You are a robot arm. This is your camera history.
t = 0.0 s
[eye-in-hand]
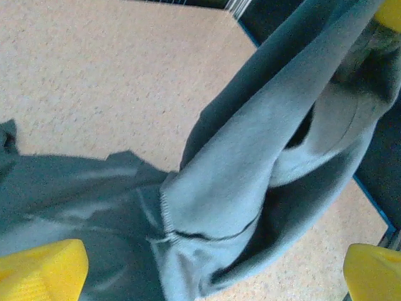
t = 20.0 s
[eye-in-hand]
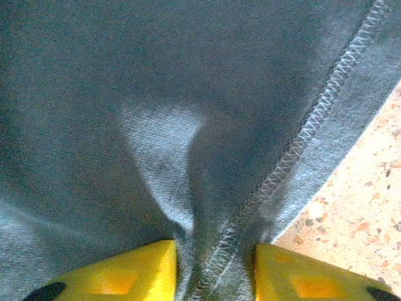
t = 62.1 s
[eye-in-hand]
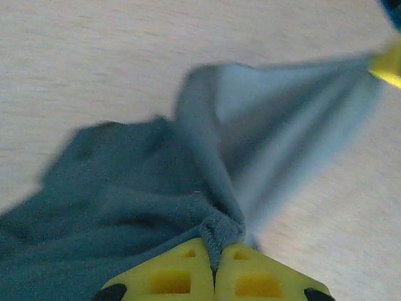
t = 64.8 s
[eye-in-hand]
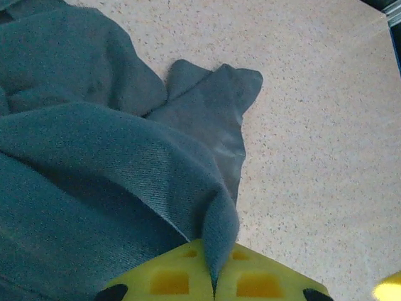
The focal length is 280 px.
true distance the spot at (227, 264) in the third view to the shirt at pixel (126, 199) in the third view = 16.1 centimetres
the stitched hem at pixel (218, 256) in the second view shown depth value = 8.4 centimetres
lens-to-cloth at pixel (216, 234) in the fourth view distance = 8.2 centimetres
